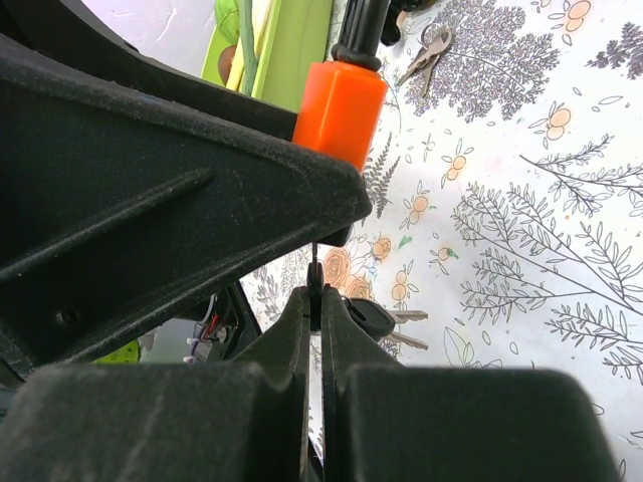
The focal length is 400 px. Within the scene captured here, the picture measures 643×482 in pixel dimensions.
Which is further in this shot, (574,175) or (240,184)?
(574,175)

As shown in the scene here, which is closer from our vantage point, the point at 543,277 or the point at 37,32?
the point at 37,32

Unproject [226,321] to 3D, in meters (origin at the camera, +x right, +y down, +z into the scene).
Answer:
(-0.119, 0.096, 0.494)

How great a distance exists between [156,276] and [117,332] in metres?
0.01

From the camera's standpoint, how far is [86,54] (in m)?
0.12

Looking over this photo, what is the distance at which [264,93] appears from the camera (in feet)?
1.22

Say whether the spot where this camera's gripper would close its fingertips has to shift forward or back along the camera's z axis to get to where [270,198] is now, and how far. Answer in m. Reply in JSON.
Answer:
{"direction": "back", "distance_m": 0.062}

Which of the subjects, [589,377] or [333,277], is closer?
[589,377]

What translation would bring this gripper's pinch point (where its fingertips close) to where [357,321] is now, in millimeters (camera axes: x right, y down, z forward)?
(16, 11, 9)

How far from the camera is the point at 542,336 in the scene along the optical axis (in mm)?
181

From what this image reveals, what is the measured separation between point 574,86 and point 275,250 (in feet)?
0.63

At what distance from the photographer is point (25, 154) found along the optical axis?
7.6 cm

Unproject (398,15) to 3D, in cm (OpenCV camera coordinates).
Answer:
(6.4, -19.3, 32.8)

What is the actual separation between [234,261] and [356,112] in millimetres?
44

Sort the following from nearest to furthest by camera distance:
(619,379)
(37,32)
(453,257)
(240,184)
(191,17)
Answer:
1. (240,184)
2. (37,32)
3. (619,379)
4. (453,257)
5. (191,17)

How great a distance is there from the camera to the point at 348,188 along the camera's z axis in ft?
0.29

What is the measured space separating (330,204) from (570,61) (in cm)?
18.9

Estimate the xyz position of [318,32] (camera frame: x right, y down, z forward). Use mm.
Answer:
(-3, -234, 430)

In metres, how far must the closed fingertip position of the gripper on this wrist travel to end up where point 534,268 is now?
0.11

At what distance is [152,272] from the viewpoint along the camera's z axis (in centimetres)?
9.0

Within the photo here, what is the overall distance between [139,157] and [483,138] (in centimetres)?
21.0

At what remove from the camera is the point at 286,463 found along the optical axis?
6.2cm

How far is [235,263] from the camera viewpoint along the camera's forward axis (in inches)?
3.57

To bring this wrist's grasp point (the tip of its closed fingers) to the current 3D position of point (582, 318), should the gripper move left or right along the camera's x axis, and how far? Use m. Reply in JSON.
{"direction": "right", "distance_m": 0.114}

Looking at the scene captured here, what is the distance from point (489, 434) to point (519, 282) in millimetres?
186

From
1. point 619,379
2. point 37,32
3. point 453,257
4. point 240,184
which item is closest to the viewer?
point 240,184

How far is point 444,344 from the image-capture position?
8.83 inches
